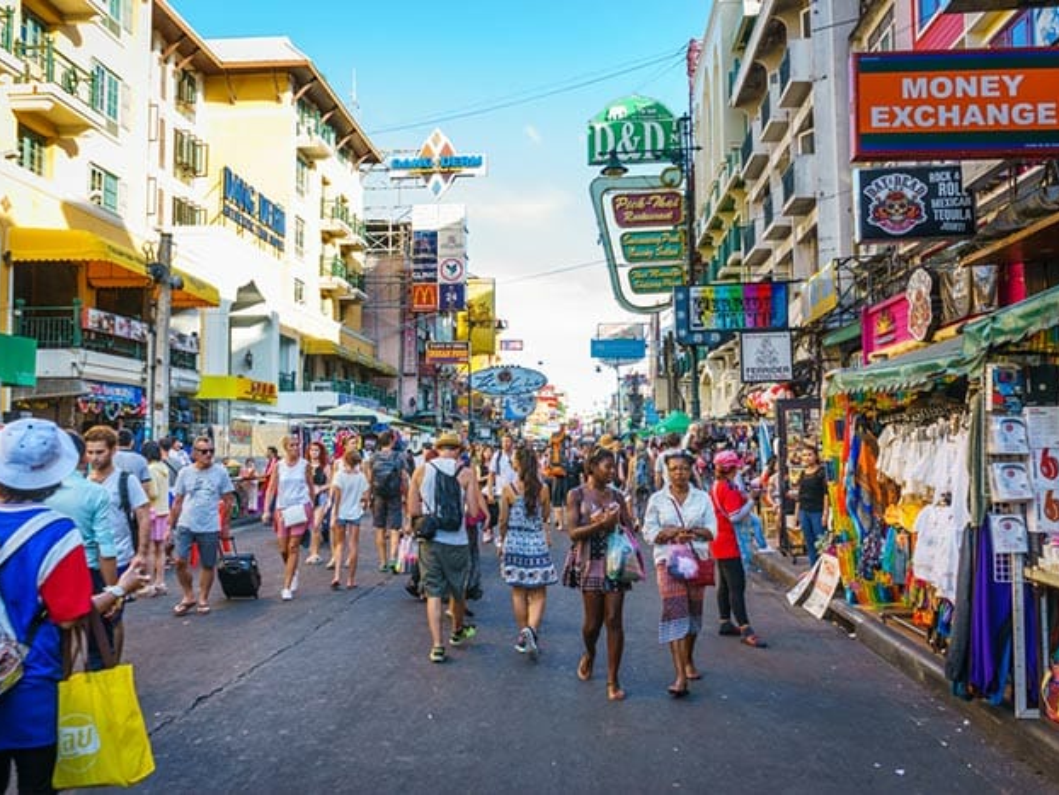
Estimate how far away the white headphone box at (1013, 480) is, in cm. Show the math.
Edges: (989, 482), (1031, 482)
True size ≈ 25.7 cm
Apparent size = 1031 − 989 = 42 px
Focal length ≈ 940 px
Distance = focal length × true size / apparent size = 940 × 25.7 / 42 = 575.2 cm
